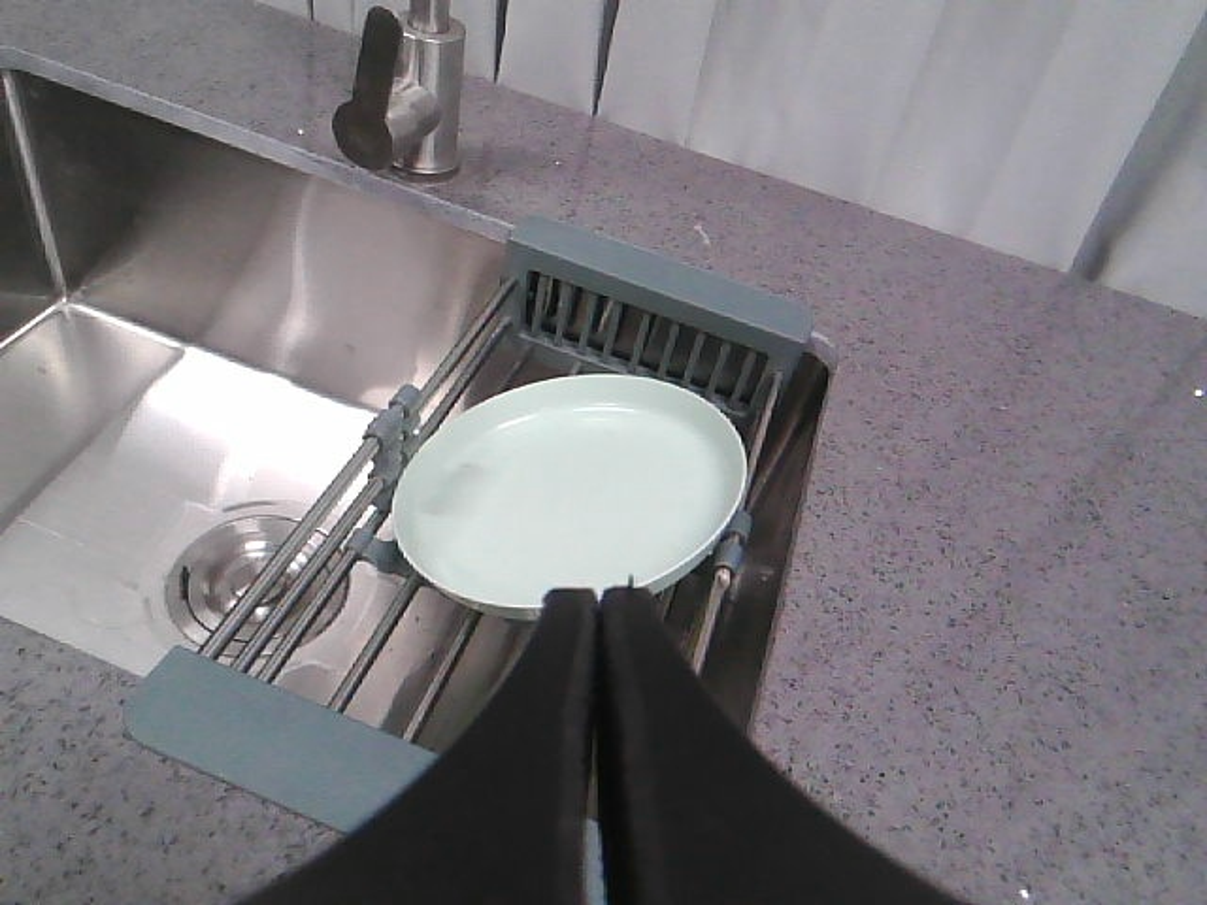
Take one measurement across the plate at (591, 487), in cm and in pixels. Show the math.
True size ≈ 17.8 cm
Opposite edges: (394, 531), (744, 454)
Size in the image = √((744 - 394)² + (531 - 454)²) = 358 px
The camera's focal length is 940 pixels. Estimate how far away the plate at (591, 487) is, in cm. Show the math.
Distance = focal length · true size / size in the image = 940 · 17.8 / 358 = 46.7 cm
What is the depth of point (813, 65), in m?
0.639
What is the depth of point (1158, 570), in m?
0.464
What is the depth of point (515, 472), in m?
0.514
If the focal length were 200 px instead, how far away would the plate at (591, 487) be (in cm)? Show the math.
Distance = focal length · true size / size in the image = 200 · 17.8 / 358 = 9.9 cm
